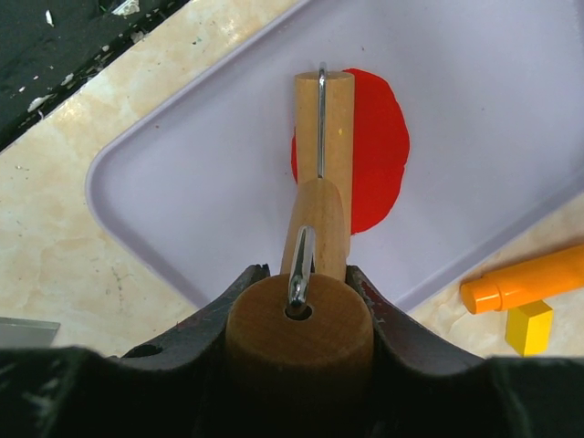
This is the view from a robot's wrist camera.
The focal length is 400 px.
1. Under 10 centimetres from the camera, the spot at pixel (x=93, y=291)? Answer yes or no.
no
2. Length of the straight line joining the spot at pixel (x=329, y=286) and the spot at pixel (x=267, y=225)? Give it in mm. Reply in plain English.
The 3D distance between the spot at pixel (x=329, y=286) and the spot at pixel (x=267, y=225) comes to 157 millimetres.
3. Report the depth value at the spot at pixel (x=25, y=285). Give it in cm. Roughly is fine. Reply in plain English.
Relative to the camera, the spot at pixel (x=25, y=285) sits at a depth of 24 centimetres.
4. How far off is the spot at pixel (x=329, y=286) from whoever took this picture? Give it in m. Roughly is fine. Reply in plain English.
The camera is separated from the spot at pixel (x=329, y=286) by 0.10 metres.
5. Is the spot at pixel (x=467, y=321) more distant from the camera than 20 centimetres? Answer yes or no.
yes
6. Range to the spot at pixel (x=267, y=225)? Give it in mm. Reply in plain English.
The camera sees the spot at pixel (x=267, y=225) at a depth of 250 millimetres.
